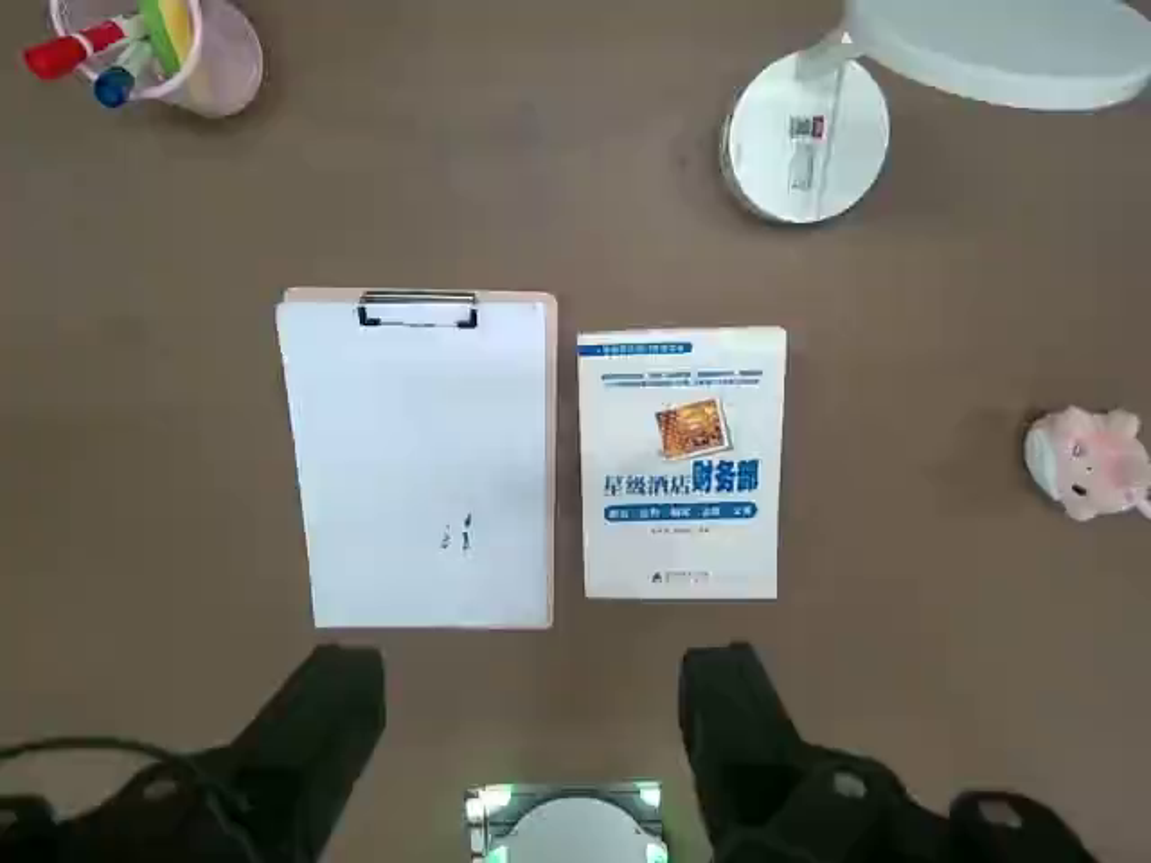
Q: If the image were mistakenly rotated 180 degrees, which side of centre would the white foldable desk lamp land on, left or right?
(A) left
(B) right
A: (A)
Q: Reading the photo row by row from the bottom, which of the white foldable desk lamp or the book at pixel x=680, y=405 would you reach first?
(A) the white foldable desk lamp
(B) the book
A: (B)
